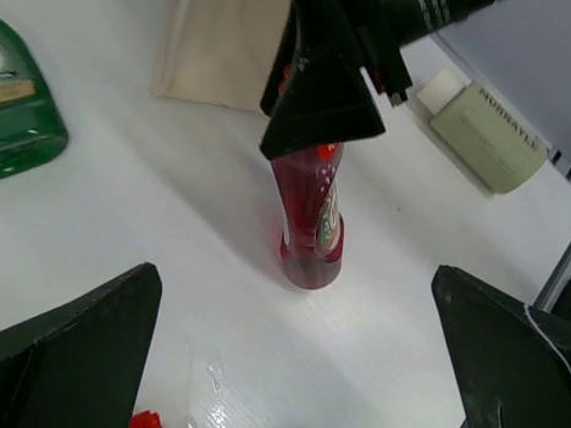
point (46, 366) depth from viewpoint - 0.085 m
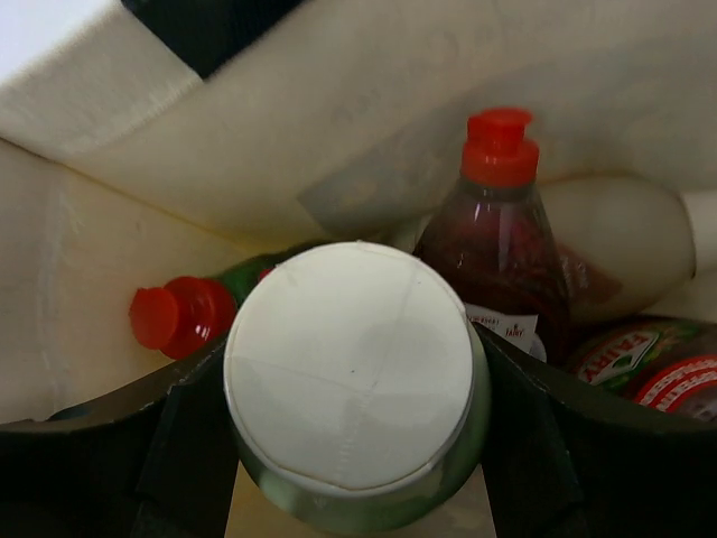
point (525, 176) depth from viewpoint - 0.181 m
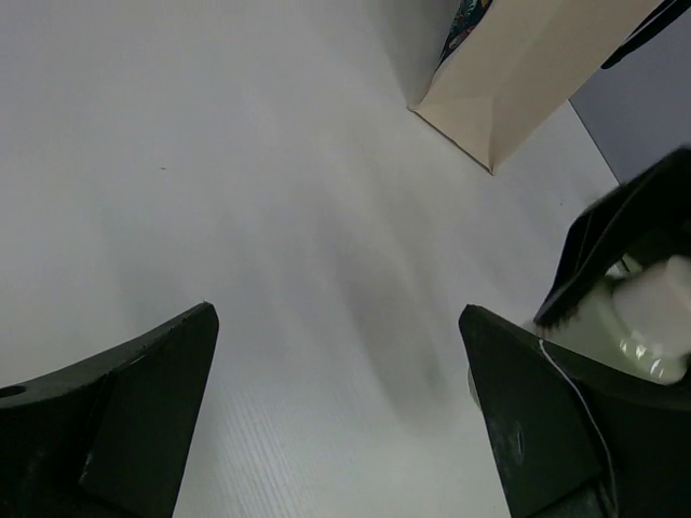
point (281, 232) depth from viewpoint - 0.404 m
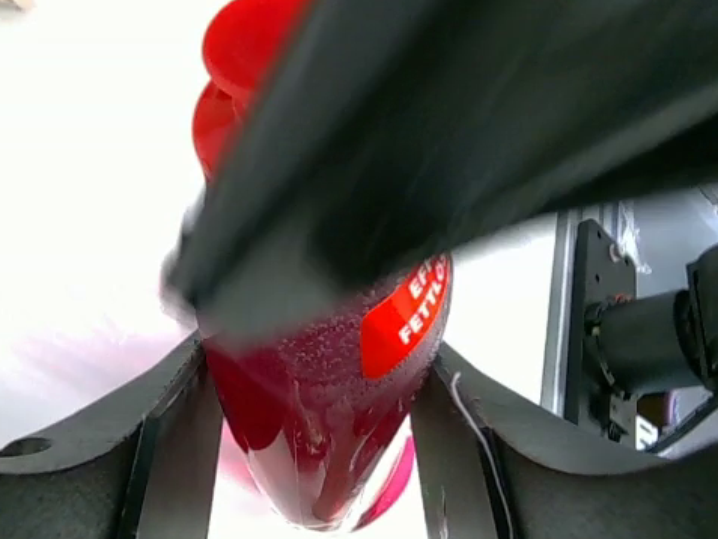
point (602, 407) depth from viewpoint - 0.385 m
